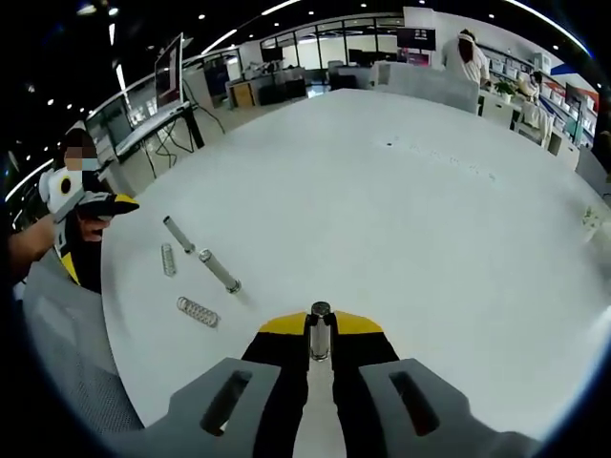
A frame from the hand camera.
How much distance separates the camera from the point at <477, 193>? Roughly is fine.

0.24 m

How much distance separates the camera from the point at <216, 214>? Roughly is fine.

0.28 m

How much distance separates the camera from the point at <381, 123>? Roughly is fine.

0.45 m

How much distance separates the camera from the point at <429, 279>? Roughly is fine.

0.17 m

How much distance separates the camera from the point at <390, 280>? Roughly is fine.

0.17 m

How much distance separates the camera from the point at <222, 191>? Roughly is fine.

0.32 m

